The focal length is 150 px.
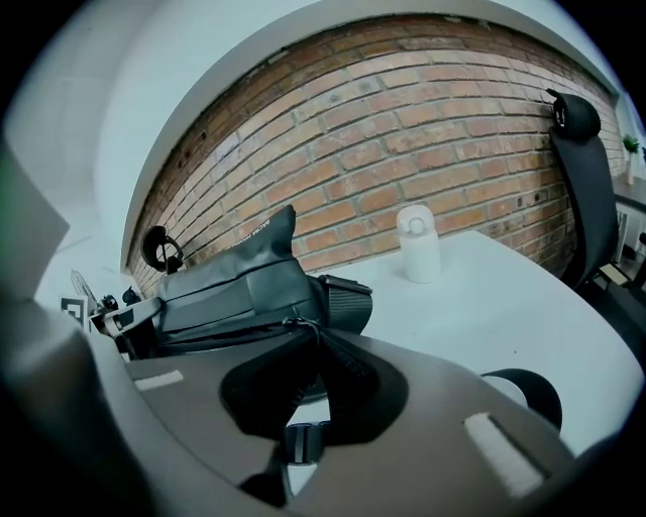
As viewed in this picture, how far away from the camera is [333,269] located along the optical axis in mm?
473

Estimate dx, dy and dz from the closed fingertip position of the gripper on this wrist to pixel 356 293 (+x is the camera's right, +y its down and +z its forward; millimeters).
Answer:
(36, -21, 19)

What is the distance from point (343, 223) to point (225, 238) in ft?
1.48

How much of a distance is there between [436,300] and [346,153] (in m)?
0.38

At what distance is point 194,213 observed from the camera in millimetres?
521

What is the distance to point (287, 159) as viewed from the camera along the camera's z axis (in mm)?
374

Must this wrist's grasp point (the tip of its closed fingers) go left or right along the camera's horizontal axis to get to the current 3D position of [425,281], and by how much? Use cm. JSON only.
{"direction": "right", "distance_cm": 19.6}

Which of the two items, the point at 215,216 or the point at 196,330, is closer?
the point at 196,330

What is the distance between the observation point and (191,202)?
0.50 metres

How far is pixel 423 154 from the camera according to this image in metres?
0.29

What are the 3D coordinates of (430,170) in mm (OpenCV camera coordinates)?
(271, -214, 305)

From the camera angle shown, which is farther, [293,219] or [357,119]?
[357,119]

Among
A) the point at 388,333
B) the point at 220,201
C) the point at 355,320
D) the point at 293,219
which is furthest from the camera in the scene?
the point at 220,201

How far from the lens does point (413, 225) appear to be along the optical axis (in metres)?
0.21

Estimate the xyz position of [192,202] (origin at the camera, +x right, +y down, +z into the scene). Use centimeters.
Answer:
(-54.7, -22.2, 50.3)

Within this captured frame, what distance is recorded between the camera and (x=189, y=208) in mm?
518

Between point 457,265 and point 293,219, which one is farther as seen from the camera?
point 457,265

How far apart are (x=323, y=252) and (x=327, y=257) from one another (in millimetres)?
20

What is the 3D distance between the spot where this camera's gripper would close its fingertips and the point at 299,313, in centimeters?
2.6

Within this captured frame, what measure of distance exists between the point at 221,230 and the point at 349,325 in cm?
59.3

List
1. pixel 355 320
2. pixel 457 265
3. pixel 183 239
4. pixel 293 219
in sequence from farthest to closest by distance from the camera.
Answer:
pixel 183 239
pixel 457 265
pixel 293 219
pixel 355 320

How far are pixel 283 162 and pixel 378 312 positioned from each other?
437 mm

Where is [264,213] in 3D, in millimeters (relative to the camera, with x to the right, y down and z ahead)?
(-181, -132, 452)

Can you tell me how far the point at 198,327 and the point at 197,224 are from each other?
2.011ft

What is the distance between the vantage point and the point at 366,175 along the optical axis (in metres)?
0.35

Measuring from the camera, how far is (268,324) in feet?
0.41

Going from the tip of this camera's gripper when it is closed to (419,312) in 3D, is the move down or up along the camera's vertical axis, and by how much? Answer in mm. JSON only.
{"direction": "down", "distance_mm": 38}
